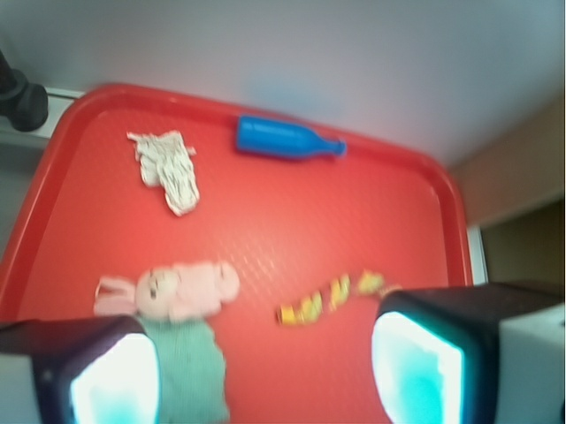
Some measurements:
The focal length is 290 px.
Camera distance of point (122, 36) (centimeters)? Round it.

About 23 cm from the camera.

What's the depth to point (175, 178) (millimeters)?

It's about 235 mm away.

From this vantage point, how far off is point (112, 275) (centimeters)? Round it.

Point (112, 275) sits about 22 cm away.

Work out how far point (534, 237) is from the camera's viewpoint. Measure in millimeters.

It's 269 mm away.

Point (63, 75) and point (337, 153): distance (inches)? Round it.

They're about 11 in apart.

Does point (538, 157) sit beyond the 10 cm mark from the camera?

Yes.

